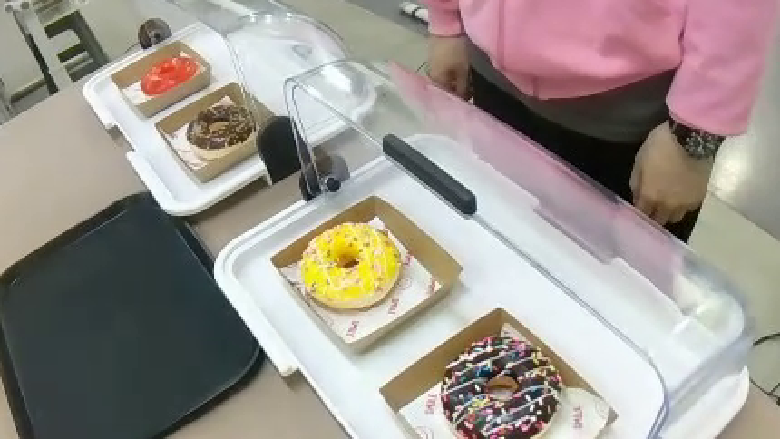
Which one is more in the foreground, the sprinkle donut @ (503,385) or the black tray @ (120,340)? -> The sprinkle donut is nearer the lens.
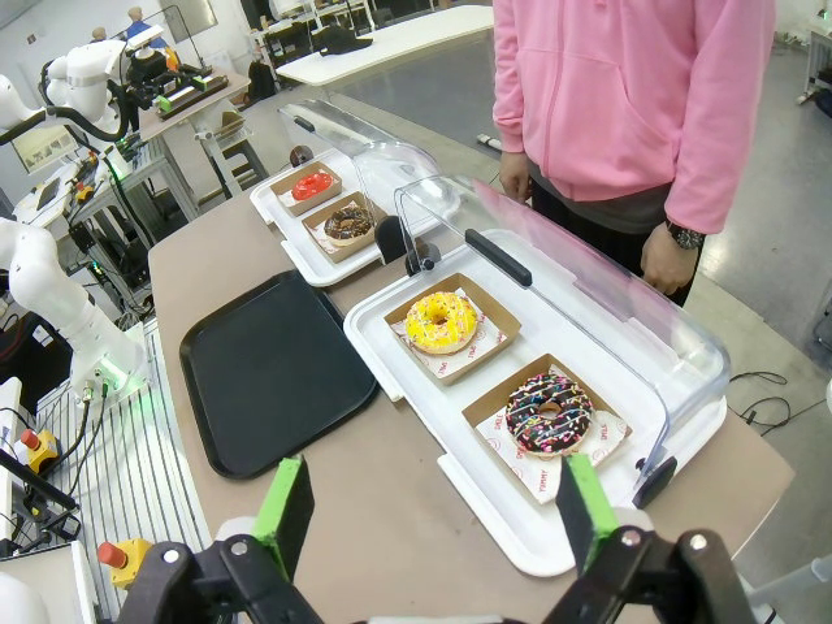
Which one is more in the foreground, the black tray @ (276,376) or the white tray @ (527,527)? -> The white tray is nearer the lens.
